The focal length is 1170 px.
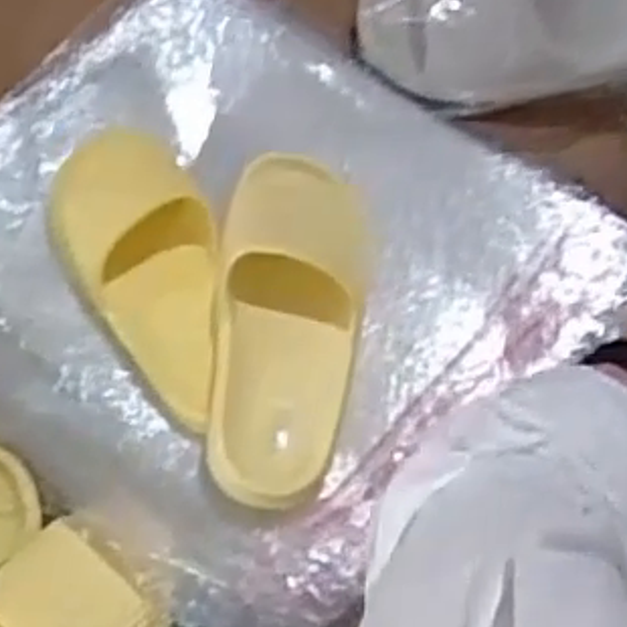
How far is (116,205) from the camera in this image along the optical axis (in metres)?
0.812

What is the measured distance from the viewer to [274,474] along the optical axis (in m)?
0.723

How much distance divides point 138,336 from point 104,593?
166 millimetres

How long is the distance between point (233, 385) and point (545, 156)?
0.293m

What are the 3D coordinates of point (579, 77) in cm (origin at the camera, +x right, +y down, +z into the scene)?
(19.4, -17.2, 84.1)

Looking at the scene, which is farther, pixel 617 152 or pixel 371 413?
pixel 617 152

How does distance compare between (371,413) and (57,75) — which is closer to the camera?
(371,413)

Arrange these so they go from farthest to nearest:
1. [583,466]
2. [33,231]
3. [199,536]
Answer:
1. [33,231]
2. [199,536]
3. [583,466]

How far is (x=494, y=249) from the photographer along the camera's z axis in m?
0.802

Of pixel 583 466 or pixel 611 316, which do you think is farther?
pixel 611 316

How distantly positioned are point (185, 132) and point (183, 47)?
0.225 feet

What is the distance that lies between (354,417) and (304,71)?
0.891 feet

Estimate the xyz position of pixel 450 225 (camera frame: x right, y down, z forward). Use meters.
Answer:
(0.095, -0.061, 0.811)

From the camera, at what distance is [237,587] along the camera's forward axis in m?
0.723

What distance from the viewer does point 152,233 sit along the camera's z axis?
0.781 meters

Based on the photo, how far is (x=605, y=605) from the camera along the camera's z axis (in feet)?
0.997

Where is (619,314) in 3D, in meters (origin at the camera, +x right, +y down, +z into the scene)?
(0.210, 0.001, 0.801)

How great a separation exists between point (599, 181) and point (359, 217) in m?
0.185

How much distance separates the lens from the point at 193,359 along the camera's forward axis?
775 millimetres

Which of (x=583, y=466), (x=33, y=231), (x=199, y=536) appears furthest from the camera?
(x=33, y=231)

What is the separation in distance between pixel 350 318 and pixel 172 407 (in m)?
0.131

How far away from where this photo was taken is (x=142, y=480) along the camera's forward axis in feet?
2.494

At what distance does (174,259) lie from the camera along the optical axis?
30.98 inches
